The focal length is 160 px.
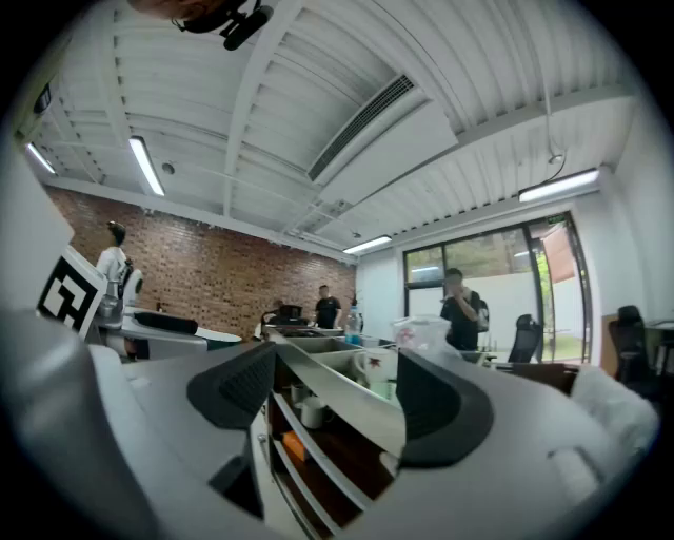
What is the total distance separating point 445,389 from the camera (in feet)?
0.137

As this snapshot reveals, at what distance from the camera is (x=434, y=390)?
1.86 inches

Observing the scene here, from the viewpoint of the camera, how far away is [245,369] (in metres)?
0.057

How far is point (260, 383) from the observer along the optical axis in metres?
0.066

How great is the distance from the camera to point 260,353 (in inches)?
2.77
